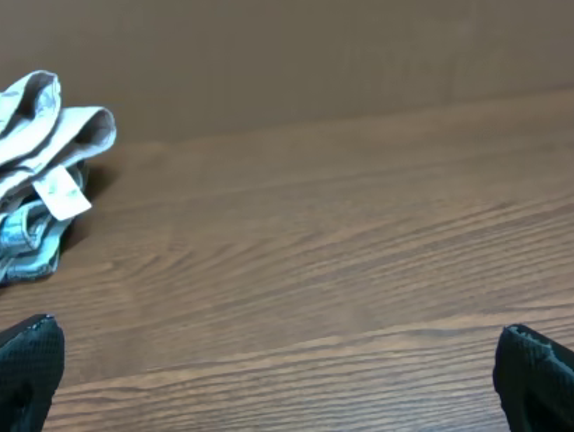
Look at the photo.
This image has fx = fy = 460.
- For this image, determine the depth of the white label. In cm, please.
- 40.3 centimeters
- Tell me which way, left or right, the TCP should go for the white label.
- left
